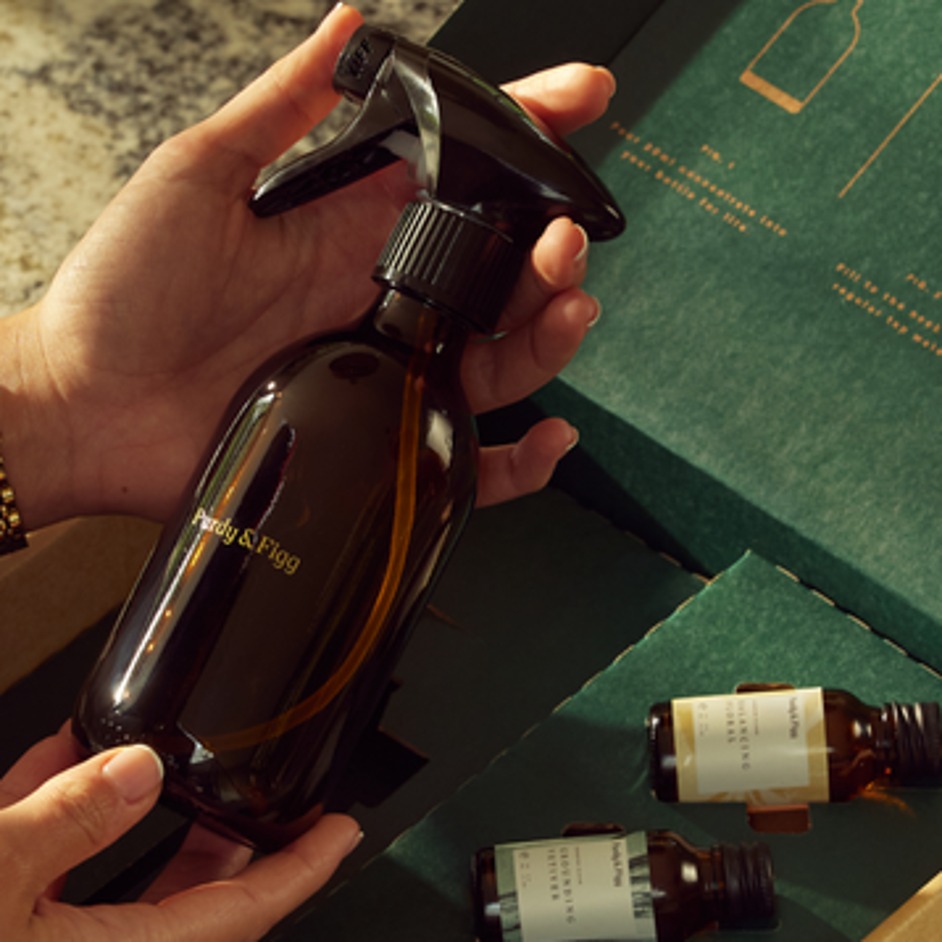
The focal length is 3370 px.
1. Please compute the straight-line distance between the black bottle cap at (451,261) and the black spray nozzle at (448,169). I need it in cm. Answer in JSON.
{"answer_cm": 2.3}
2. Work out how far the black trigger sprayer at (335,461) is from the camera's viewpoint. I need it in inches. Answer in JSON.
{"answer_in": 31.6}
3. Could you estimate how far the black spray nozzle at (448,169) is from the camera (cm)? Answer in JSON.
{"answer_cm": 81.1}
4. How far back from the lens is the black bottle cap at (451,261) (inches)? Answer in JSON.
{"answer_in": 31.8}
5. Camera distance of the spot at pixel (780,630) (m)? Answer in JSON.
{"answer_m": 0.900}
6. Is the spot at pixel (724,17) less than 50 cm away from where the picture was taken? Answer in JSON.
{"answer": false}
